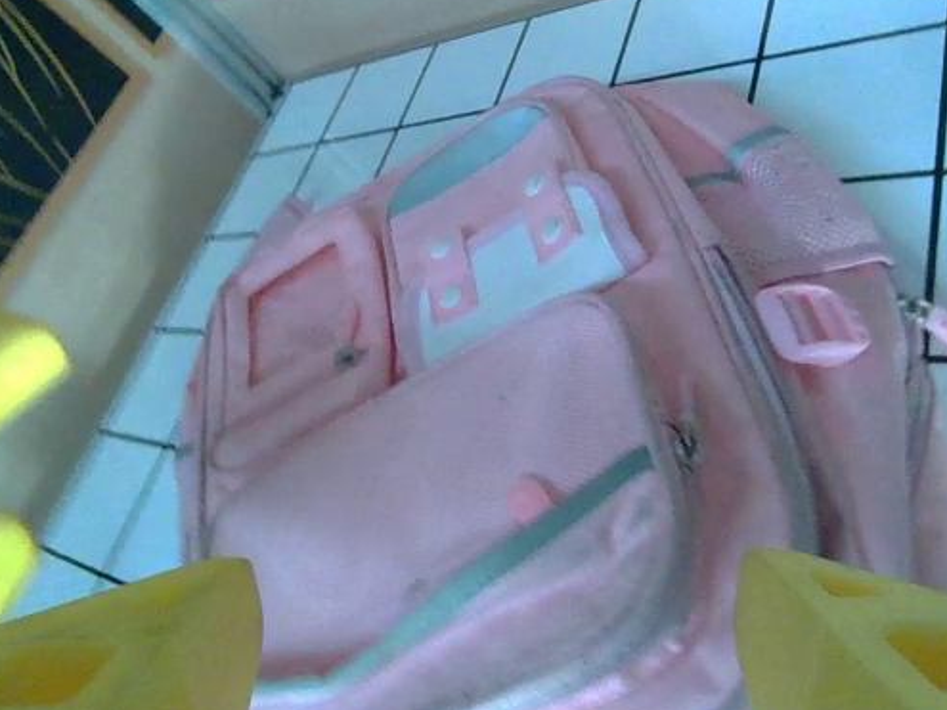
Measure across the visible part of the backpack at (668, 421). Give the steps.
Real span ≈ 36.4 cm
Endpoints: (182, 421), (936, 421)
Apparent span = 936 - 182 = 754 px
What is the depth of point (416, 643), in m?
0.237
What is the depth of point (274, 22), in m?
0.780
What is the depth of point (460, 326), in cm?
35.0
